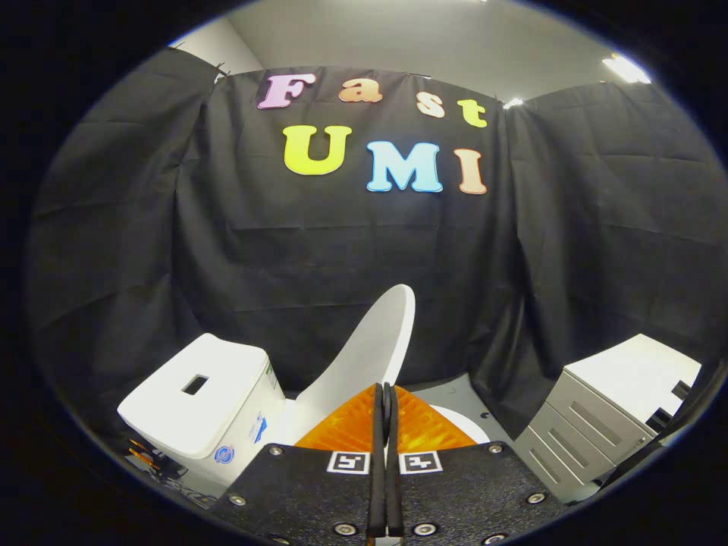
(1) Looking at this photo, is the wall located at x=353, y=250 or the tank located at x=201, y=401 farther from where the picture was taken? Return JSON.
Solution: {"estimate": "wall"}
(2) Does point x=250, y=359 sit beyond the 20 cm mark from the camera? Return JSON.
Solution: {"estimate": true}
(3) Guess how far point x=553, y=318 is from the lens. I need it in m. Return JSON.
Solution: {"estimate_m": 0.897}
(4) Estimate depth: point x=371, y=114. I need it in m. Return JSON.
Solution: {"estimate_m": 1.054}
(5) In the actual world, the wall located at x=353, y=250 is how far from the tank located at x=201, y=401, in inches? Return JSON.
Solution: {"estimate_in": 35.7}
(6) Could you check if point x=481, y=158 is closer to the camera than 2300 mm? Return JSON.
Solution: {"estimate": true}
